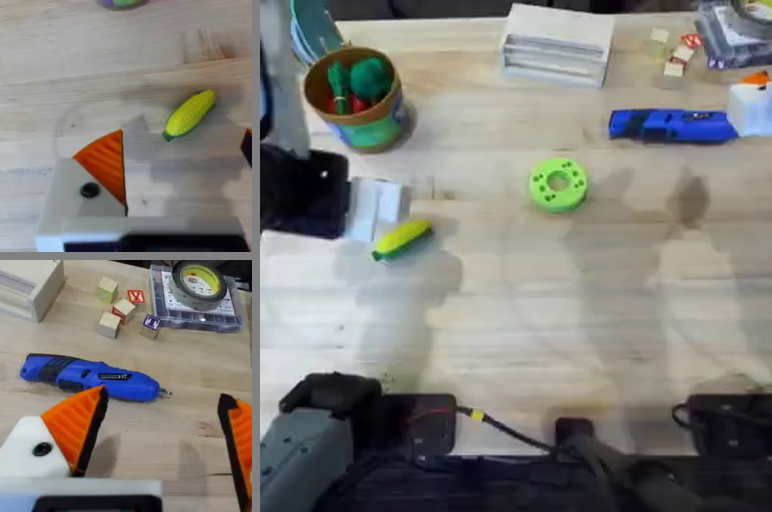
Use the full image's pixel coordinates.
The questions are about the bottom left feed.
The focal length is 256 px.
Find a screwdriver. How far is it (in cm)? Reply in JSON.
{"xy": [89, 379], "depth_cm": 37.5}
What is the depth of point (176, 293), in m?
0.482
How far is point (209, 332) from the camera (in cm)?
52.5
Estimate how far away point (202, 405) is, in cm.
45.0
